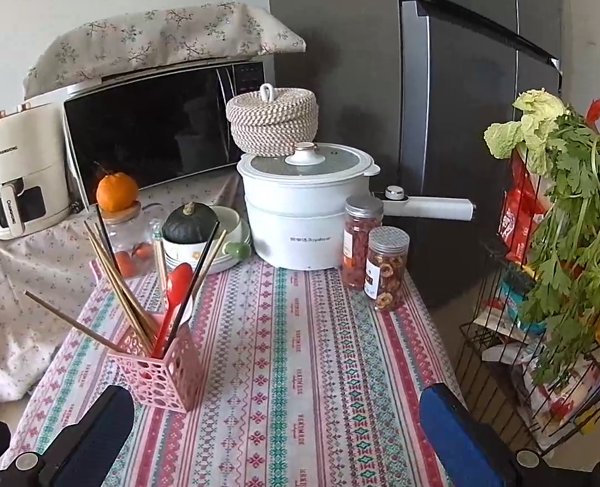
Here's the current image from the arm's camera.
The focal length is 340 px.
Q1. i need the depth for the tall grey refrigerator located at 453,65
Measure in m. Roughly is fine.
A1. I'd estimate 0.59 m.

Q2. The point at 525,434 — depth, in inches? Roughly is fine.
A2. It's about 16 in away.

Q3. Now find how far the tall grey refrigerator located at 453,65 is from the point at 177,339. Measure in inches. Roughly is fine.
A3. The distance is about 28 in.

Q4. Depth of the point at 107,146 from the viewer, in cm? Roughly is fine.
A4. The depth is 61 cm.

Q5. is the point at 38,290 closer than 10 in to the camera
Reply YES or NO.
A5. NO

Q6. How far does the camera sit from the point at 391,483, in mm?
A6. Roughly 272 mm.

